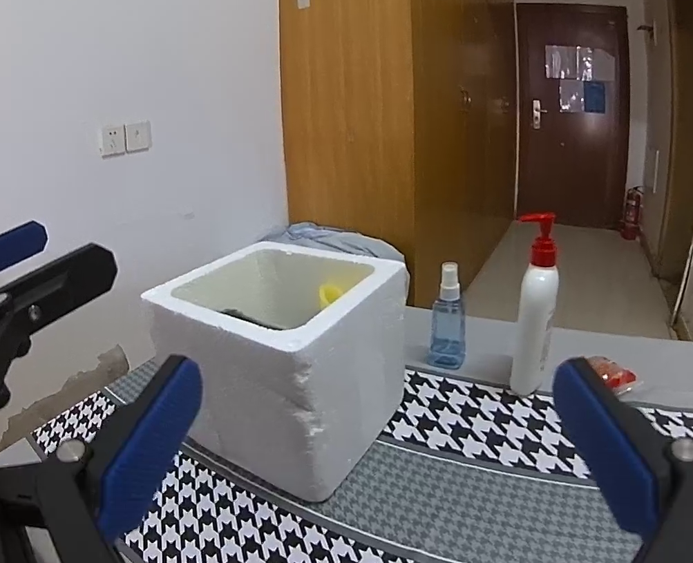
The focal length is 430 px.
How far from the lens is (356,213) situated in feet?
5.476

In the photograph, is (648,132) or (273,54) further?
(648,132)

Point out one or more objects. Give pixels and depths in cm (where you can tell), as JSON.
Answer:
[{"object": "yellow roll", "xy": [331, 293]}, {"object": "white pump bottle", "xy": [534, 320], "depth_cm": 39.7}, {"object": "small red packet", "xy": [611, 374]}, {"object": "blue spray bottle", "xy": [446, 322], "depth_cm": 48.4}]

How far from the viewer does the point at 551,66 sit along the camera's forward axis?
3036 millimetres

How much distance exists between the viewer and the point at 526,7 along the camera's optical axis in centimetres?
292.2

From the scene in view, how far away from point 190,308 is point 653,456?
314mm

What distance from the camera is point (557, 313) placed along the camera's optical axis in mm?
2064

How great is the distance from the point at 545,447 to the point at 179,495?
1.126 ft

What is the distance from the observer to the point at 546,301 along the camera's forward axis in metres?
0.390

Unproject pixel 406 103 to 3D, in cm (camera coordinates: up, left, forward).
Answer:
(62.4, -20.8, 139.1)

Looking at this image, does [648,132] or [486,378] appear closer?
[486,378]

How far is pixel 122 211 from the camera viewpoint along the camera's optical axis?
1141mm

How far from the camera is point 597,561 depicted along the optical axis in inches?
8.93

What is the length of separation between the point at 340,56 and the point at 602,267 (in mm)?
2247

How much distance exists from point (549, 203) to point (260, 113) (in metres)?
2.936

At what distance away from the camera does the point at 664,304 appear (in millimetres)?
1962

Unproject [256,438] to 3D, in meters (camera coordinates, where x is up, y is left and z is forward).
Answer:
(-0.128, 0.074, 0.323)

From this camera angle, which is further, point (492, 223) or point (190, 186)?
point (492, 223)
